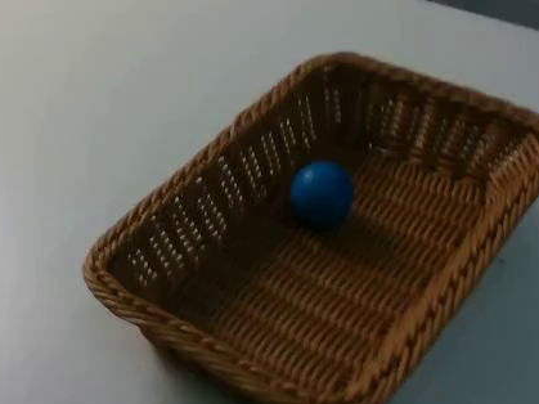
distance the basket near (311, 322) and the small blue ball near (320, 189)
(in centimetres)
9.0

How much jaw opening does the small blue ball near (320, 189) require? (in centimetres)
3.9

